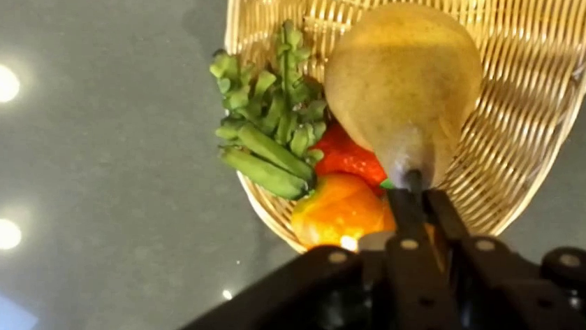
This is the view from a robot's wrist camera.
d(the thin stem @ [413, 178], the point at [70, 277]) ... 274 millimetres
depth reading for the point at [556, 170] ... 305 millimetres
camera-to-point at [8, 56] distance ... 282 millimetres
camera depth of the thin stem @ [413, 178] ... 160 millimetres
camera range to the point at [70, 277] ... 349 millimetres
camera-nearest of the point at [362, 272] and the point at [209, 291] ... The point at [362, 272]
